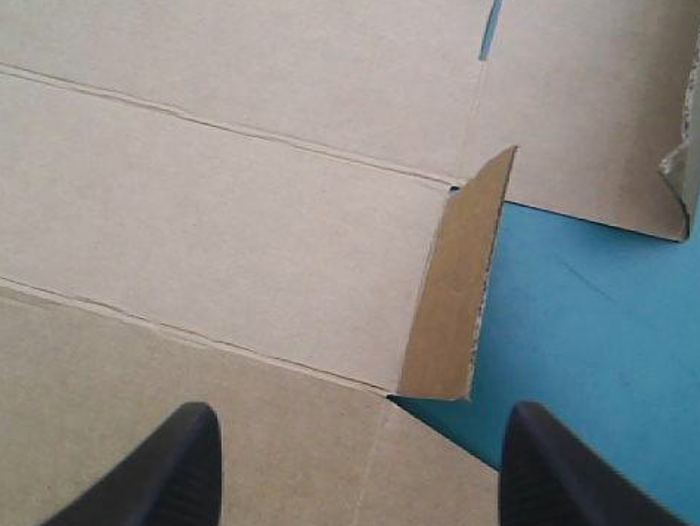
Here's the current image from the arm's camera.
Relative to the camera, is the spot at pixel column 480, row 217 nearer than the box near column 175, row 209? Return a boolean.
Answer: True
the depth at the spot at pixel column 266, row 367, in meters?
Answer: Roughly 0.337 m.
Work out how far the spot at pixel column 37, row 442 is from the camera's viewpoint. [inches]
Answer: Roughly 13.8 in.
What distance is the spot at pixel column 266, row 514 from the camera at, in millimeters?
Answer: Roughly 330 mm.
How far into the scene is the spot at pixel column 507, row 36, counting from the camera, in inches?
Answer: Roughly 13.3 in.
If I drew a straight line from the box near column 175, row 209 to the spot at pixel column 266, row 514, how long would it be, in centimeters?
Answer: Roughly 14.9 cm.
